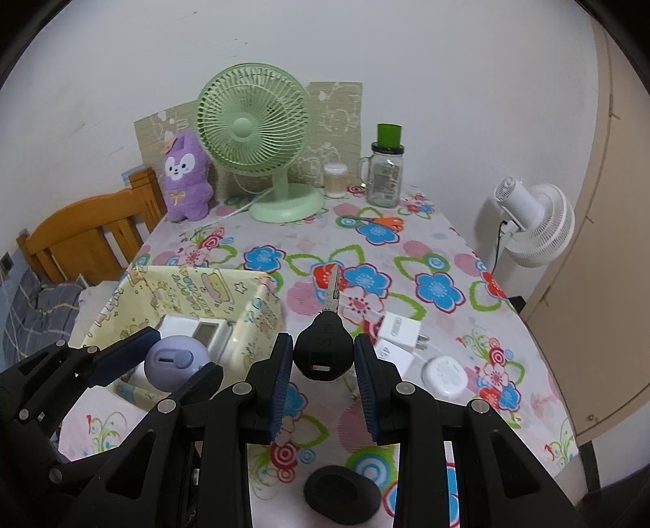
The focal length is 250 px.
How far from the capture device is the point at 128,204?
53.7cm

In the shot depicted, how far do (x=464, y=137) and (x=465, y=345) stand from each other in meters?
0.60

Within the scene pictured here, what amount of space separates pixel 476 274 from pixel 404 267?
0.13 metres

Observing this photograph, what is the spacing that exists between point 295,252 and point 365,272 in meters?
0.13

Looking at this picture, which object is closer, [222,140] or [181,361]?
[181,361]

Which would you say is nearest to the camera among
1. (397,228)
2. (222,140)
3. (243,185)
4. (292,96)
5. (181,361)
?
(181,361)

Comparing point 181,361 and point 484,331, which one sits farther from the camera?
point 484,331

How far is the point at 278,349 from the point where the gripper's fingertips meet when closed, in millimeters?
32

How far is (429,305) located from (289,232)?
287mm

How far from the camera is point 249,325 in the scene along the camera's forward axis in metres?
0.20

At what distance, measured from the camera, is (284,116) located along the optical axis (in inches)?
13.04

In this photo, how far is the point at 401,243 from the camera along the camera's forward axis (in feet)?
1.43

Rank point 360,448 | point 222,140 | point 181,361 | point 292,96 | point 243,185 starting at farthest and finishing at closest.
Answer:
point 243,185
point 222,140
point 292,96
point 360,448
point 181,361

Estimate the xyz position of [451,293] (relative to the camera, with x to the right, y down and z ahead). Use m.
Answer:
(0.193, 0.023, 0.344)

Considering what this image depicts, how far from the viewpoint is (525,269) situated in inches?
37.53

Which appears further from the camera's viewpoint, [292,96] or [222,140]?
[222,140]

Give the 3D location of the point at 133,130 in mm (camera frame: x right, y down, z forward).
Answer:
(-512, -397, 439)

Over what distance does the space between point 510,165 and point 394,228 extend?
575 millimetres

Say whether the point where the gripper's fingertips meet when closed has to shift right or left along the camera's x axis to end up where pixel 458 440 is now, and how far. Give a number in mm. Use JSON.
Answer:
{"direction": "right", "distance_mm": 44}

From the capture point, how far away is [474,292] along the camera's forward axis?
0.34 metres

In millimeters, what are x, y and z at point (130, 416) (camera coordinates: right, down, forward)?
(-238, 171, 203)

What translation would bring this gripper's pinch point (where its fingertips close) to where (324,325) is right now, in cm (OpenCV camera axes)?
(0.0, -1.2, 0.1)

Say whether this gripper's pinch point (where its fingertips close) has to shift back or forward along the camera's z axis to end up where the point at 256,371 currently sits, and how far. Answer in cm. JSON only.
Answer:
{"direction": "back", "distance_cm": 3.9}

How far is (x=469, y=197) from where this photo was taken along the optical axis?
0.69m

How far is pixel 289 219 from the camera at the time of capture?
503mm

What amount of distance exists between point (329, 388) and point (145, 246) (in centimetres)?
51.5

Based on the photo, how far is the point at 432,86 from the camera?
1.498 ft
